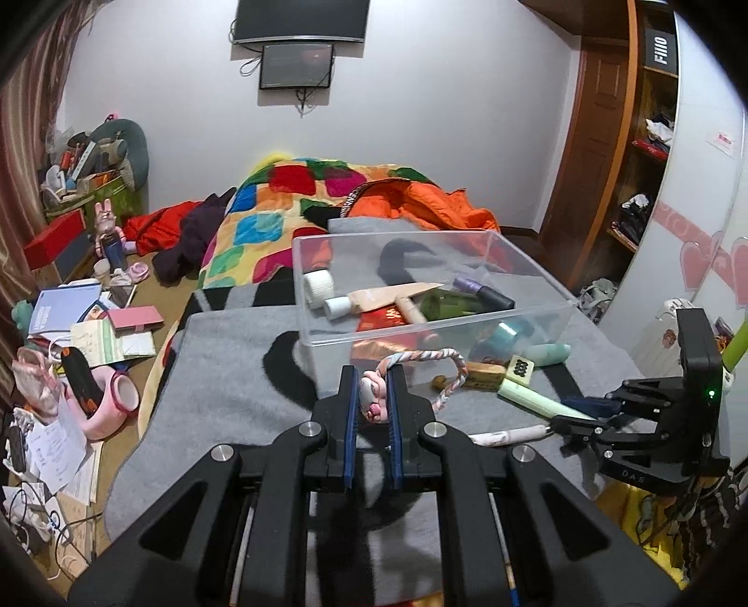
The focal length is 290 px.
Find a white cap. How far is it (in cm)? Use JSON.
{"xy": [318, 283], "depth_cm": 29.1}
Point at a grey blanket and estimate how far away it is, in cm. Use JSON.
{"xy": [219, 397], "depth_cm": 20.6}
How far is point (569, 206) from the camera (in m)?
1.853
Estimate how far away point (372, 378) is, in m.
0.119
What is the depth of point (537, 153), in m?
1.860
